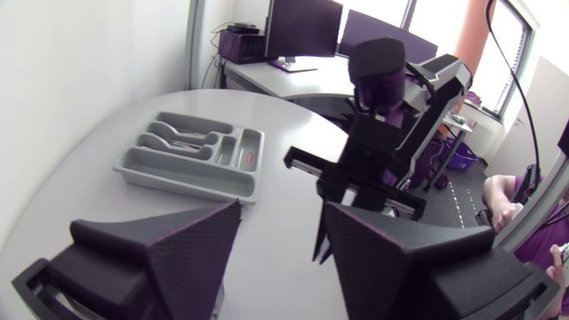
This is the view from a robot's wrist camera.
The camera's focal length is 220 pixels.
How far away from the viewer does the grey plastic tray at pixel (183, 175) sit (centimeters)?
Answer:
51.7
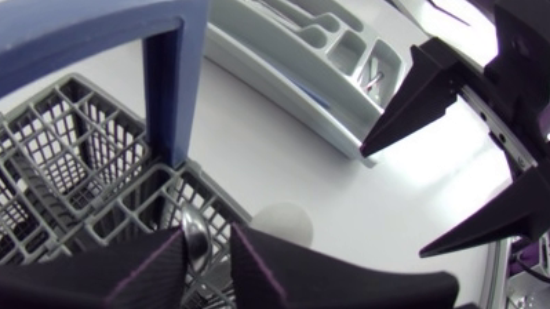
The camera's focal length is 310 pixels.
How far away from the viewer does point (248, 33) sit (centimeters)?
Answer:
38.6
